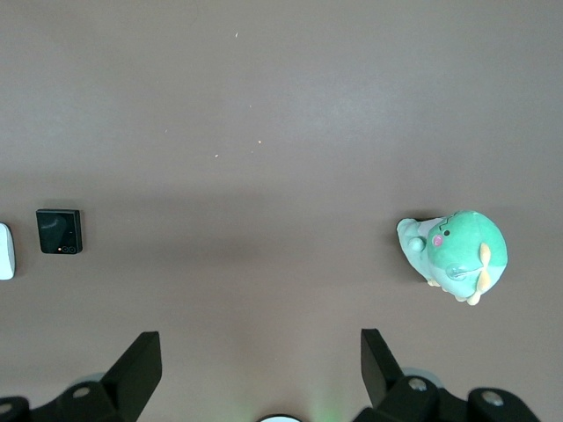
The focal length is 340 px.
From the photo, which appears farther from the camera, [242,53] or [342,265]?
[342,265]

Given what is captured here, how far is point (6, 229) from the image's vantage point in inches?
24.73

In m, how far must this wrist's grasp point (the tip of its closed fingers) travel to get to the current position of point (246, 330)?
0.544

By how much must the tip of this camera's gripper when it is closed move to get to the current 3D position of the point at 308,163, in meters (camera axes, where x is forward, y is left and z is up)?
(0.444, -0.055, 0.148)

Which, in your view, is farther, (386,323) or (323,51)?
(386,323)

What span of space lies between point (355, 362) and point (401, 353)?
9.3cm

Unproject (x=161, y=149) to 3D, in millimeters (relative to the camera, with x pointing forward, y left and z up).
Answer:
(609, 219, 112)

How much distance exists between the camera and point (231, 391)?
2.311ft

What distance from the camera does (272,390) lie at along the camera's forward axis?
0.702 metres

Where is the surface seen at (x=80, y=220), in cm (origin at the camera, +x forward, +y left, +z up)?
(63.7, 38.3, -1.5)

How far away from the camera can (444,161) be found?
602 millimetres

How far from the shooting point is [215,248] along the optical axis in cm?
64.3

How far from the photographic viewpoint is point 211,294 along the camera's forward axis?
0.662 meters

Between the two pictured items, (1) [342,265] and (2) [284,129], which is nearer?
(2) [284,129]

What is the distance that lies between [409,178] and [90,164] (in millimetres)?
579

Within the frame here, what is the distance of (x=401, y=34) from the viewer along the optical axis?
56.2 centimetres

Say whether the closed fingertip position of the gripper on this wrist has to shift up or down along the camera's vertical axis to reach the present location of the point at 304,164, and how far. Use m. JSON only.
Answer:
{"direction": "up", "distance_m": 0.145}

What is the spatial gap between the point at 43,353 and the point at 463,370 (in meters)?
0.861

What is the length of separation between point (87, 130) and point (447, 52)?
2.096 ft

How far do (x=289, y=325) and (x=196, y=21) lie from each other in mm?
576

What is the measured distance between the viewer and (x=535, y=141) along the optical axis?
59.2 cm

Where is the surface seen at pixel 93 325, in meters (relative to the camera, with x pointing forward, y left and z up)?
(0.681, 0.383, -0.229)

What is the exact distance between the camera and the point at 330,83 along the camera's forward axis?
580 millimetres

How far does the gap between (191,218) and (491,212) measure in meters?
0.552

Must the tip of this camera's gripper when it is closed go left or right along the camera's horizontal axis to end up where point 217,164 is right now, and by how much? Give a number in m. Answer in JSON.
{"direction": "left", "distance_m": 0.107}
